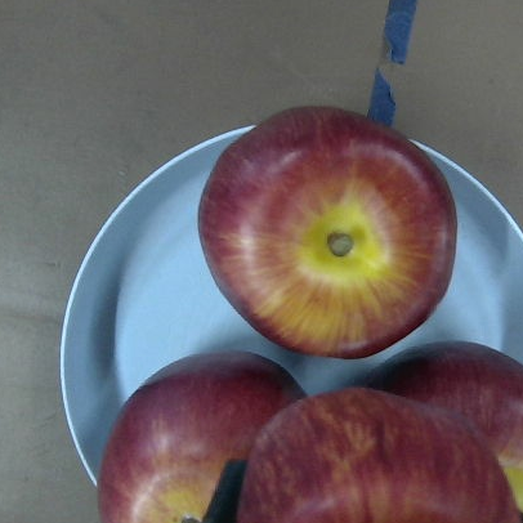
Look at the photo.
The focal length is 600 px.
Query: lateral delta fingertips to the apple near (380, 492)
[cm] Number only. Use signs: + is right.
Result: 0.2
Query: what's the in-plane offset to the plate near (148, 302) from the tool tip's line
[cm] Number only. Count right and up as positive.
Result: -7.2, 4.1
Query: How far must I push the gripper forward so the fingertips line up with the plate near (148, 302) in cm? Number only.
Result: 7.1
